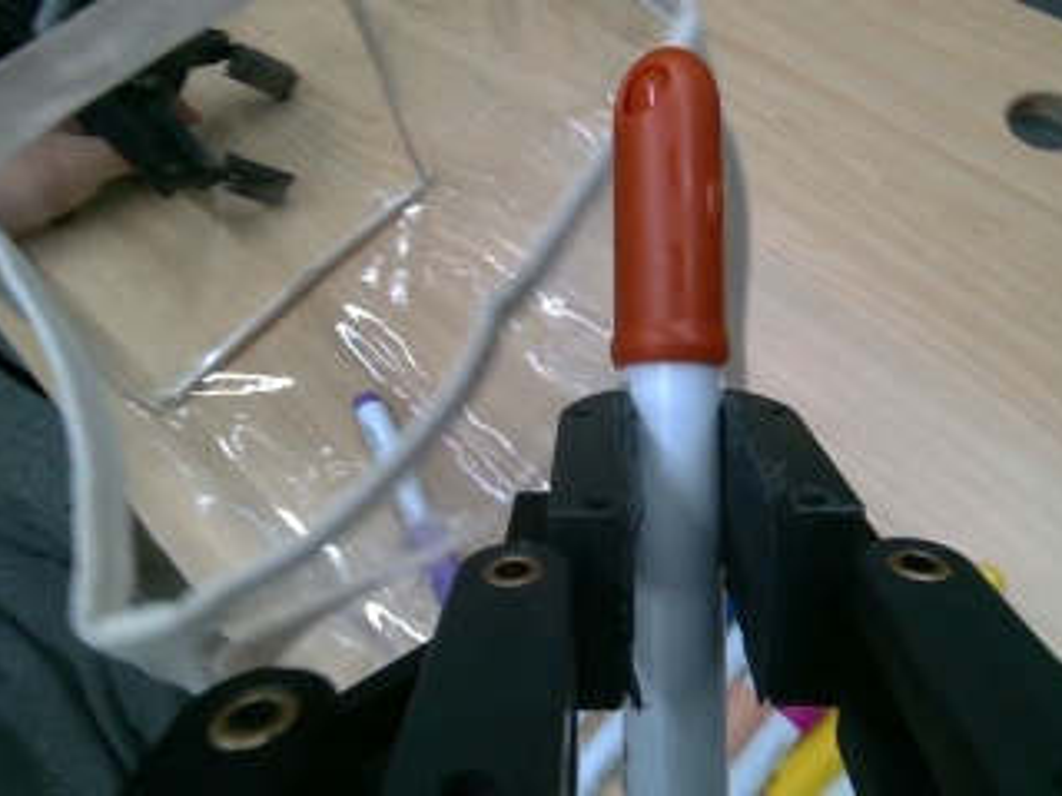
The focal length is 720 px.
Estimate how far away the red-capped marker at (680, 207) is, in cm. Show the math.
True size: about 1.7 cm
Endpoints: (615, 207), (721, 207)
Apparent size = 721 - 615 = 106 px
Distance = focal length * true size / apparent size = 720 * 1.7 / 106 = 11.5 cm
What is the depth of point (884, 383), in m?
0.361
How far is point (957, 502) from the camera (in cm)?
33.2
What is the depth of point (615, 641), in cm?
7.8
